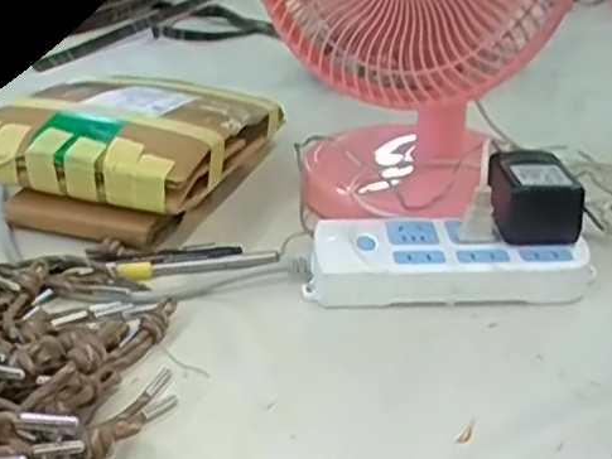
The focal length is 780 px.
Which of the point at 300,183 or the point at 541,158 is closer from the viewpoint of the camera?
the point at 541,158

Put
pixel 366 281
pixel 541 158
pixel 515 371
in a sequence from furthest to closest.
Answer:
pixel 541 158
pixel 366 281
pixel 515 371

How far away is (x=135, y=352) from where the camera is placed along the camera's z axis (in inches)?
18.37

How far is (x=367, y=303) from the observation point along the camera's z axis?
521 mm

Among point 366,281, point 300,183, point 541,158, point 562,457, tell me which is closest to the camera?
point 562,457

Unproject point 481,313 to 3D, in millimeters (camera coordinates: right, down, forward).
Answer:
(114, 55, 508)

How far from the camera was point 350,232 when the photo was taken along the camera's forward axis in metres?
0.549

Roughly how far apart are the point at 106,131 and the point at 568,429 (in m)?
0.375

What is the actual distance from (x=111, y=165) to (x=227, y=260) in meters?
0.106

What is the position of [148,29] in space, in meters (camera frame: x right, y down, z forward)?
(-0.217, -0.276, 1.075)

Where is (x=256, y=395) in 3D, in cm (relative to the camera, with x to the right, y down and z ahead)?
(-2.8, 9.4, 44.2)

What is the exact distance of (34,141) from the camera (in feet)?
1.871

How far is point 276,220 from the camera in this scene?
62.3cm

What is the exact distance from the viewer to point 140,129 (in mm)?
574

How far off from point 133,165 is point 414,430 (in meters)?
0.268

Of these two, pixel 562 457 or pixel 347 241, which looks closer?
pixel 562 457

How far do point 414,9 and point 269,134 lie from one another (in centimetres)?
21.8

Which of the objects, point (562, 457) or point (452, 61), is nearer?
point (562, 457)

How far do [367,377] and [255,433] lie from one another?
76mm

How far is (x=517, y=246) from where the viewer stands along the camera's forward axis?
0.528m

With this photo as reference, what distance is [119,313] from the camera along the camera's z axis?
49.8 centimetres

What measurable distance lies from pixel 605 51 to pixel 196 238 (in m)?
0.492

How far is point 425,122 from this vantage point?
680 millimetres
